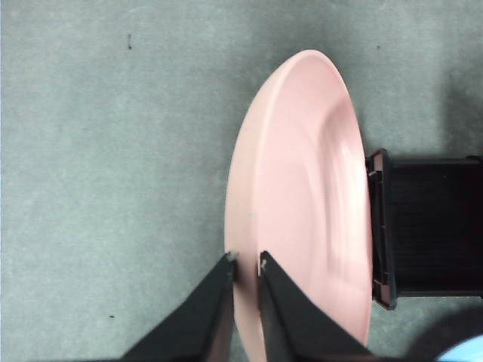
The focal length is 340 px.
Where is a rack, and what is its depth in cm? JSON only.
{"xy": [426, 227], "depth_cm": 29.5}
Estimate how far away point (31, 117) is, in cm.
32.5
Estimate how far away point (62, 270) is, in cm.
30.5
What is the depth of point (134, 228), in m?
0.309
